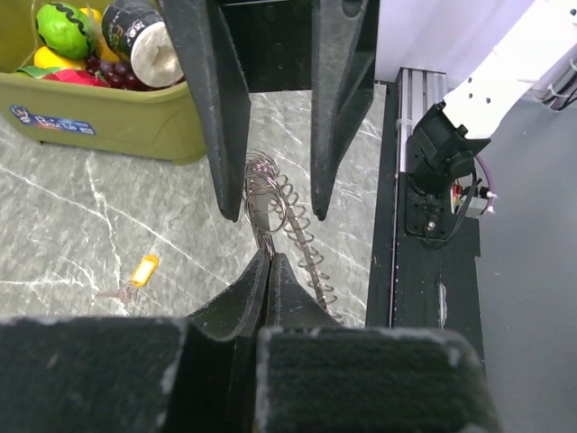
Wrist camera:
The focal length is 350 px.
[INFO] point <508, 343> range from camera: 45.6 centimeters
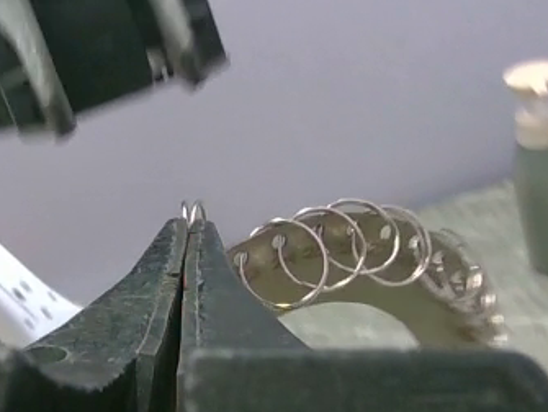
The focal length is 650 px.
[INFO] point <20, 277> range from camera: 54.5 centimeters
